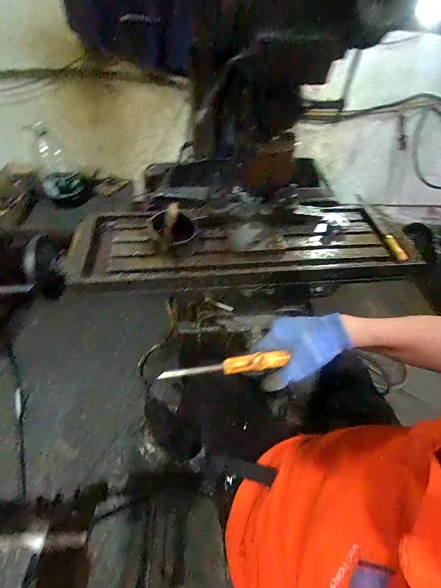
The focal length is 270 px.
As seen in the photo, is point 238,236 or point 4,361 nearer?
point 238,236

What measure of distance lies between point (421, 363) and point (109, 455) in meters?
1.235

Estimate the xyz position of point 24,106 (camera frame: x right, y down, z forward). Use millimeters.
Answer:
(-1009, -969, 1372)

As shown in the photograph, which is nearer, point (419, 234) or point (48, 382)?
point (419, 234)

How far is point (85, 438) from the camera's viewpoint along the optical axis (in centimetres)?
117.1

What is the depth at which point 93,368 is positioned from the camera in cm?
134.9

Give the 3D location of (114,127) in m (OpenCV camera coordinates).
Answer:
(-0.599, -0.942, 1.508)

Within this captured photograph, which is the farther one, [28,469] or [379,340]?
[28,469]

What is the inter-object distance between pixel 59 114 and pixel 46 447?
5.376 feet

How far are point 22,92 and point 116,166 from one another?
1.707ft

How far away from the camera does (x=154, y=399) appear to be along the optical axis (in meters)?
1.080

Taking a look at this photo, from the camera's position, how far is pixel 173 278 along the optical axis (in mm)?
596

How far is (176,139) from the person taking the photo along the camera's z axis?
147.0 cm

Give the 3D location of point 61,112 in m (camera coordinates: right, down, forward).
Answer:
(-0.851, -0.968, 1.419)

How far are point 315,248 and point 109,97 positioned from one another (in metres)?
1.435

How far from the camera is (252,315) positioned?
685mm

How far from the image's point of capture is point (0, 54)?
3.953 ft

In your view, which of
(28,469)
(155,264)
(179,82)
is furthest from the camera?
(179,82)

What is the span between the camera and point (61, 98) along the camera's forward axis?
1.367 meters

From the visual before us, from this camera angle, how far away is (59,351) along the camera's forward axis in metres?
1.337

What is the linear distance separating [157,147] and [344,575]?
178.5 cm

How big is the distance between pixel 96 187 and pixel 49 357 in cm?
92.0

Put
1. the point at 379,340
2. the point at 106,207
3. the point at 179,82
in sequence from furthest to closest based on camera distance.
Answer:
the point at 106,207
the point at 179,82
the point at 379,340
